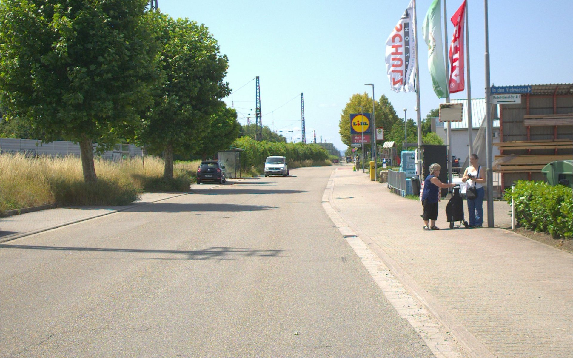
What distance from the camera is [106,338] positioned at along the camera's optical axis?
29.7 feet

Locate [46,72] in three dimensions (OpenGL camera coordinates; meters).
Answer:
(-8.08, 3.45, -34.67)

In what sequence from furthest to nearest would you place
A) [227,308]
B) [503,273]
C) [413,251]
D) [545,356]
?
[413,251]
[503,273]
[227,308]
[545,356]

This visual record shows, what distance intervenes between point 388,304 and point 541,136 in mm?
45122

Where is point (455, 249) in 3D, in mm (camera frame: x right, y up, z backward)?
(2939, -1262, -17591)

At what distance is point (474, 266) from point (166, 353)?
7.43m

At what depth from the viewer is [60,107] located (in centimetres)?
3525

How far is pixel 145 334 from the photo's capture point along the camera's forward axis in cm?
912

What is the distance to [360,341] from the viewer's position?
8.87 meters

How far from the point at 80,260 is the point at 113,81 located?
20.0 metres

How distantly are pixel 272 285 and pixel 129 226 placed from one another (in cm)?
1261

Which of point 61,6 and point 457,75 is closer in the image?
point 61,6

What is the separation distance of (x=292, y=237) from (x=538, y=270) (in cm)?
777

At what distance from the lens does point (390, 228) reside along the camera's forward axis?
23415 mm

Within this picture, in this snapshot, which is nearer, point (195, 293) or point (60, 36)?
point (195, 293)

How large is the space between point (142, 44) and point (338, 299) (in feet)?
84.2

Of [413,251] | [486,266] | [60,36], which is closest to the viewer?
[486,266]

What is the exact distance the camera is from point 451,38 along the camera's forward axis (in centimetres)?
3777

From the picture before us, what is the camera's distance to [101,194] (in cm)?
3694

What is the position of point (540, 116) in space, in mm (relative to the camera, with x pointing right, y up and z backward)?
(13414, 3063, -53487)

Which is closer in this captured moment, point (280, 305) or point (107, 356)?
point (107, 356)

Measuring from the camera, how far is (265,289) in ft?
41.1

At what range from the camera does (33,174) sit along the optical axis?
35.4m
